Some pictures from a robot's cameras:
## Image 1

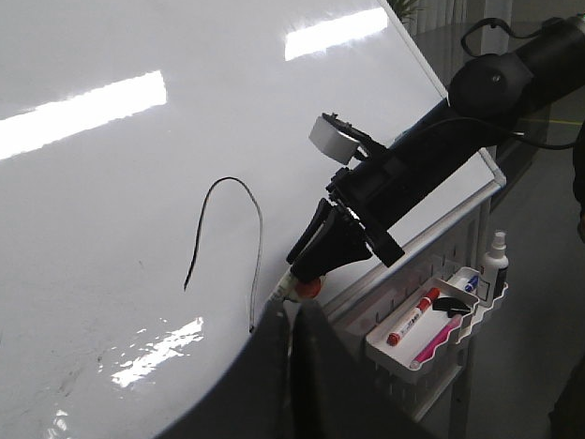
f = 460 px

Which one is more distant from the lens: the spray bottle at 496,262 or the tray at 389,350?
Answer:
The spray bottle.
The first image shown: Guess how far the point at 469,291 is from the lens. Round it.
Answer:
About 81 centimeters.
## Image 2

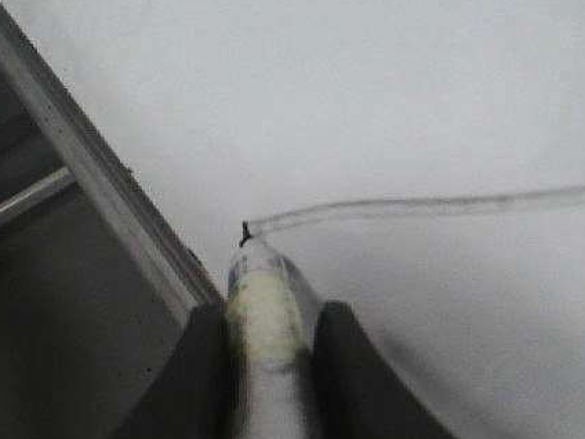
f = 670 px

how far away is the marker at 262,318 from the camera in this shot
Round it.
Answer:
About 10 centimeters.
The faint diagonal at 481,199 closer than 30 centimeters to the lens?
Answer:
Yes.
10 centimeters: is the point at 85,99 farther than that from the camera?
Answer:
Yes.
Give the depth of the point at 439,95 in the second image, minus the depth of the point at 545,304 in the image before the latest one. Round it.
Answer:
-154 centimeters.
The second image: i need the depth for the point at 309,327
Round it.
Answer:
About 17 centimeters.
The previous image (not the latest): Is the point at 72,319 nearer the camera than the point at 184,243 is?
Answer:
Yes.
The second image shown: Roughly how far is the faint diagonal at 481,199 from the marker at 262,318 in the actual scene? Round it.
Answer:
About 6 centimeters.
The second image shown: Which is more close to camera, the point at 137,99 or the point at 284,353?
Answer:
The point at 284,353.
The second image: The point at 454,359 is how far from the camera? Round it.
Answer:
About 15 centimeters.
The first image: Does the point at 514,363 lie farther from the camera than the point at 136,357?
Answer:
Yes.
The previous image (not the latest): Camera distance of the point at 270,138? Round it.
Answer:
About 54 centimeters.
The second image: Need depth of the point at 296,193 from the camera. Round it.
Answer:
About 17 centimeters.
